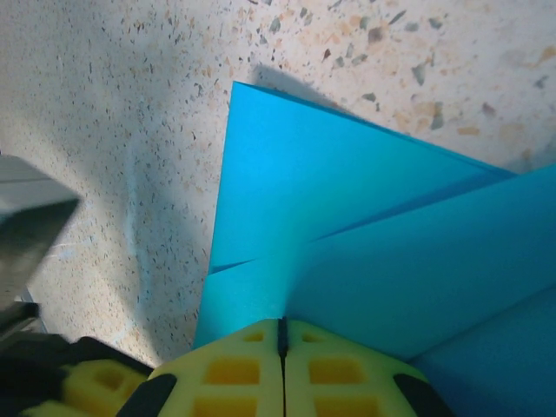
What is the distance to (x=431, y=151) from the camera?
0.060m

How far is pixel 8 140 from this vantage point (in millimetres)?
413

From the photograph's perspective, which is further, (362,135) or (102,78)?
(102,78)

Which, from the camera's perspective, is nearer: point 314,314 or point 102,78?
point 314,314

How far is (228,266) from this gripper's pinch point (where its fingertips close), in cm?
2.7

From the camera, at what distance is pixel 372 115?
0.228 feet

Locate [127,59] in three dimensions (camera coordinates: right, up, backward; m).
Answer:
(-0.066, 0.066, -0.147)

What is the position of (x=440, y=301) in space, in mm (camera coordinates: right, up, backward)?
(29, -16, -61)

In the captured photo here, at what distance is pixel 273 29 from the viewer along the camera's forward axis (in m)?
0.085

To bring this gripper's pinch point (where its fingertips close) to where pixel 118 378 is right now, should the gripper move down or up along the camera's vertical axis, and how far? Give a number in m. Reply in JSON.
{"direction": "down", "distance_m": 0.026}

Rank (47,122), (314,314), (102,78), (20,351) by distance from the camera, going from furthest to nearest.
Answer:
(47,122) > (102,78) > (20,351) > (314,314)

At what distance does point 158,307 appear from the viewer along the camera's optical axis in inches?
6.26

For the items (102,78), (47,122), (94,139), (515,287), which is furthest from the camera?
(47,122)

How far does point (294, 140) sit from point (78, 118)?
0.605 feet

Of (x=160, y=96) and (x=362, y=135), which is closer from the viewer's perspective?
(x=362, y=135)

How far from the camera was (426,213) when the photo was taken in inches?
2.37

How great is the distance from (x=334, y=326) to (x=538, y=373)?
0.038 metres

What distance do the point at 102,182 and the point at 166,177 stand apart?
77 mm

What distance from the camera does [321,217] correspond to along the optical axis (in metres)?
0.077

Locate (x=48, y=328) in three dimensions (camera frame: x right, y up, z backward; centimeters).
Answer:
(-27.1, -13.7, -39.5)

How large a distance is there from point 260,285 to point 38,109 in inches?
11.29

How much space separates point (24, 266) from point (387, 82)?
11.4 cm

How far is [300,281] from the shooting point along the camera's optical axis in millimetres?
84

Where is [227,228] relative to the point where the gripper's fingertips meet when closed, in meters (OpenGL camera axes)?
(-0.017, 0.030, -0.007)

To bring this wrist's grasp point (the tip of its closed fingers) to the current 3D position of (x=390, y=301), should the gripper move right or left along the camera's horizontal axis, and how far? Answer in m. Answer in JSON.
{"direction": "right", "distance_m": 0.021}

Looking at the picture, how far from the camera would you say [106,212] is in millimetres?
193

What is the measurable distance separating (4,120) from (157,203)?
1.321ft
